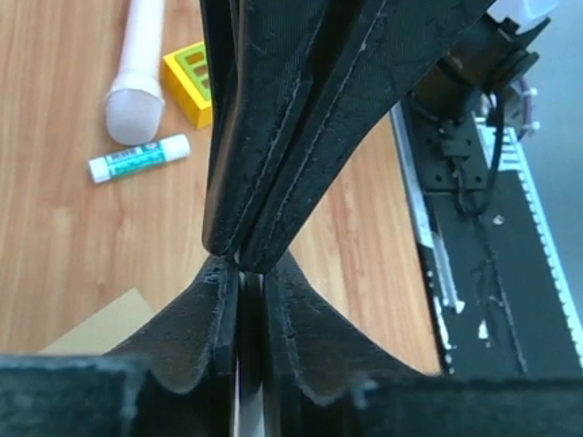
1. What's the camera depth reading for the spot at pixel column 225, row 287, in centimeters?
11
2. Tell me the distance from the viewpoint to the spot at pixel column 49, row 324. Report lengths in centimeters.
42
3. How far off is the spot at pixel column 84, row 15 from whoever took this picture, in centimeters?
54
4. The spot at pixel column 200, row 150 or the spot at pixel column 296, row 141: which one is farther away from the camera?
spot at pixel column 200, row 150
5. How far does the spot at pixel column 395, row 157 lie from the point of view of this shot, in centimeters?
55
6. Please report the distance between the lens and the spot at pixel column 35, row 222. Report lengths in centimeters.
44
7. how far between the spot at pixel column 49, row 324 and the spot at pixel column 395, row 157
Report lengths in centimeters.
33
